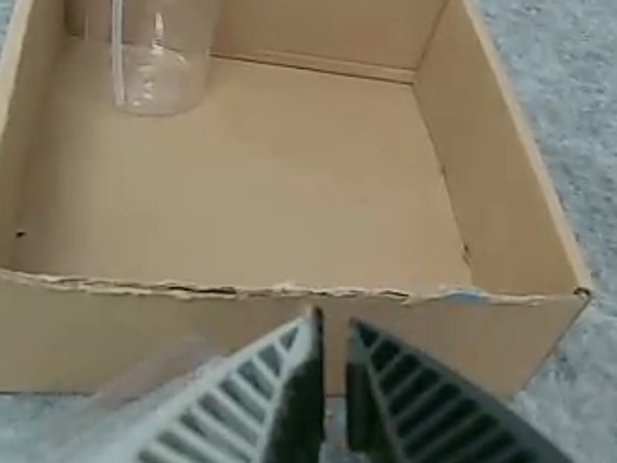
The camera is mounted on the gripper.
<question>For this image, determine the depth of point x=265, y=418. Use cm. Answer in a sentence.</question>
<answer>Seen from the camera, point x=265, y=418 lies at a depth of 10.9 cm.</answer>
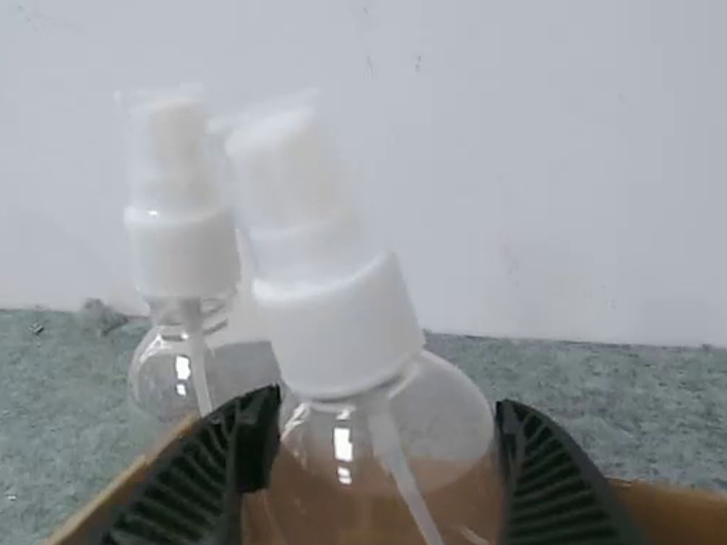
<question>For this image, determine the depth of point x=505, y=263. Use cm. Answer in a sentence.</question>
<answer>Seen from the camera, point x=505, y=263 lies at a depth of 29.0 cm.</answer>
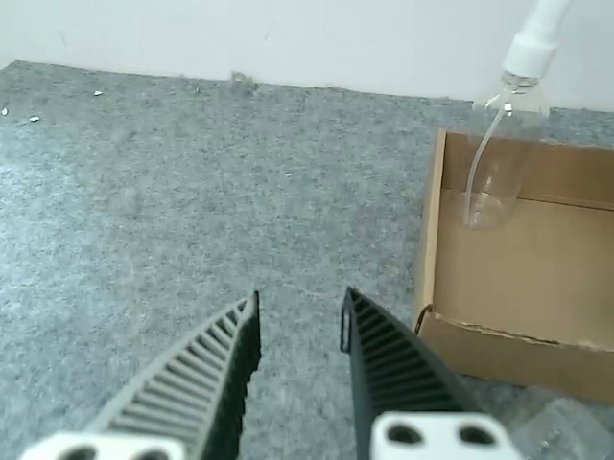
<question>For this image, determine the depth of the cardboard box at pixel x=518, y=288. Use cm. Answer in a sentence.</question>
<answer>Seen from the camera, the cardboard box at pixel x=518, y=288 lies at a depth of 26.8 cm.</answer>
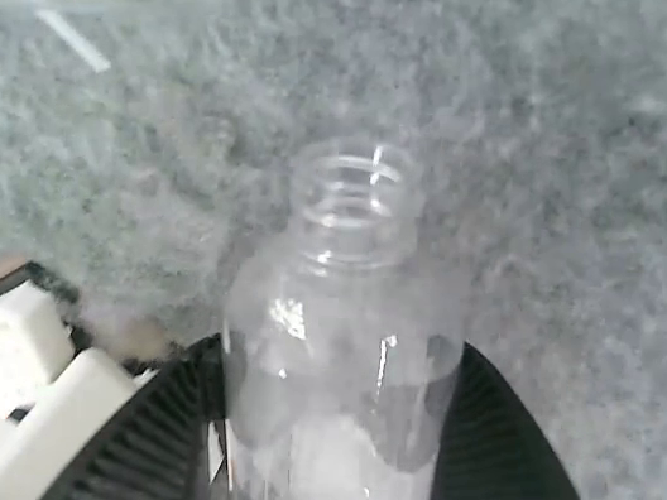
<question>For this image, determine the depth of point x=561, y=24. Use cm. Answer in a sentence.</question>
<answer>Seen from the camera, point x=561, y=24 lies at a depth of 10.9 cm.</answer>
